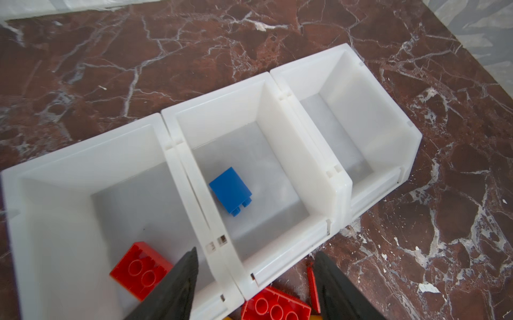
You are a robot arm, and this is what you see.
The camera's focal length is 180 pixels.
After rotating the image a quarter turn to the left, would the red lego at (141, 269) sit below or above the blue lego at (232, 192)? below
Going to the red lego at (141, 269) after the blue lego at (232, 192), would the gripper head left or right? left
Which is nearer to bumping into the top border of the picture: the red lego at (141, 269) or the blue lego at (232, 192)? the blue lego
